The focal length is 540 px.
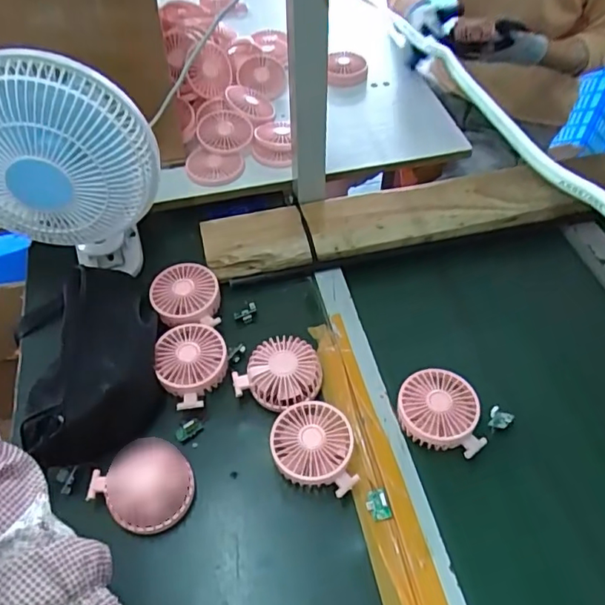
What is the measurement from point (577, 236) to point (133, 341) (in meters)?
0.663

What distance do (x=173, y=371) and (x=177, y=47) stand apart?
1.851 feet

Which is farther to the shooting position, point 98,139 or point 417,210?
point 417,210

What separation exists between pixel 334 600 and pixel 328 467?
125 mm

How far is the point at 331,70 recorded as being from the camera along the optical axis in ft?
3.284

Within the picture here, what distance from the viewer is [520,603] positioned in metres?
0.525

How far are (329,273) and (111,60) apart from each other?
40.9 cm

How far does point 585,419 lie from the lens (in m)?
0.610

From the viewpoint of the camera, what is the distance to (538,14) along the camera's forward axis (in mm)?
1144

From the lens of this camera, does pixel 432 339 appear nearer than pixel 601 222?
Yes

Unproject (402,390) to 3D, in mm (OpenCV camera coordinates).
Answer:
(117, 102, 628)

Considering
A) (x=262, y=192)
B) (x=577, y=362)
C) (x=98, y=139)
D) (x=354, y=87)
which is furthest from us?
(x=354, y=87)

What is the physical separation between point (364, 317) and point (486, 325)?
160mm

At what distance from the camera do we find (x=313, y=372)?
2.113ft

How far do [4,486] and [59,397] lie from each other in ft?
0.820

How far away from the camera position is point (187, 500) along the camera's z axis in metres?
0.565

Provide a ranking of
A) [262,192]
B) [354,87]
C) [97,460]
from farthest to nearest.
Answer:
1. [354,87]
2. [262,192]
3. [97,460]

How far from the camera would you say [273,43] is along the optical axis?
1095 mm

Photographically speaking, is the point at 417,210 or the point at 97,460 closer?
the point at 97,460

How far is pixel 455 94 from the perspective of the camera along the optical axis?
1.323 metres

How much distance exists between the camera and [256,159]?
2.877ft

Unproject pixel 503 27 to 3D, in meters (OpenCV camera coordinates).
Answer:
(0.349, -0.478, 0.939)

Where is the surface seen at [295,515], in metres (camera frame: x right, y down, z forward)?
(-0.008, 0.229, 0.581)
